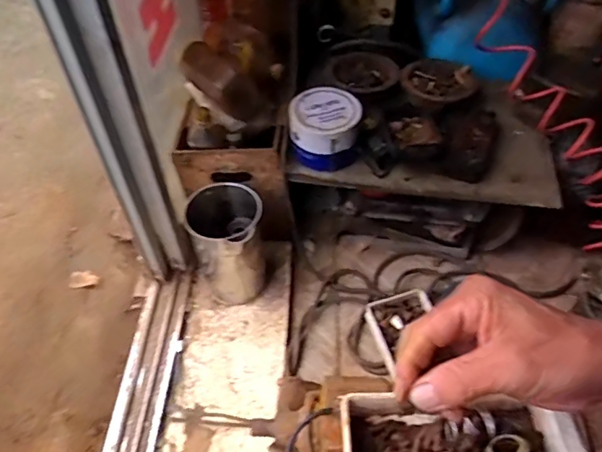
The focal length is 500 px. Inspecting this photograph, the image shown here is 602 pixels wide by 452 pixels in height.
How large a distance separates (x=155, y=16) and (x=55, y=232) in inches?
19.11

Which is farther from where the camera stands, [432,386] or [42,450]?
[42,450]

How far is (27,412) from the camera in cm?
79.0

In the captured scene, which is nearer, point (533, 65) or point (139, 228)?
point (139, 228)

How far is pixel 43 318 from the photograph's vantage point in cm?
87.9

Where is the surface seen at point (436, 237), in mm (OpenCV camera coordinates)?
(288, 25, 1056)

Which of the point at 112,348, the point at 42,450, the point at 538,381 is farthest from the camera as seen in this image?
the point at 112,348

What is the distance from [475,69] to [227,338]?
785 mm

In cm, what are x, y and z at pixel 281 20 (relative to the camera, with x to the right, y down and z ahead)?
(-4.1, -43.5, 105.1)

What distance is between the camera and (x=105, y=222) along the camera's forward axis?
1062mm

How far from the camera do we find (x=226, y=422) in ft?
2.594

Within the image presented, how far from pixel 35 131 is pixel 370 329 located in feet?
3.112

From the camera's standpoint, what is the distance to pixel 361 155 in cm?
87.3

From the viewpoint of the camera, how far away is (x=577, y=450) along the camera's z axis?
35.2 centimetres

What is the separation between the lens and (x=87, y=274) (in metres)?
0.969

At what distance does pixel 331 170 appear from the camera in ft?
2.936

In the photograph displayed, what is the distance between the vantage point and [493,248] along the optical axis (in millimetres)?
1013

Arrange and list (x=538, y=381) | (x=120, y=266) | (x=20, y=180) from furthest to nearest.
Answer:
(x=20, y=180)
(x=120, y=266)
(x=538, y=381)

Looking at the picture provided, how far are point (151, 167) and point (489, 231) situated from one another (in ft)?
2.195

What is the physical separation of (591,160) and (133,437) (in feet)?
3.063

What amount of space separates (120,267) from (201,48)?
46.3 centimetres

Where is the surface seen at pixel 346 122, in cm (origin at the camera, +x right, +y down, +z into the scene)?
(7.6, -17.6, 84.1)

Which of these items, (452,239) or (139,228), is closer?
(139,228)
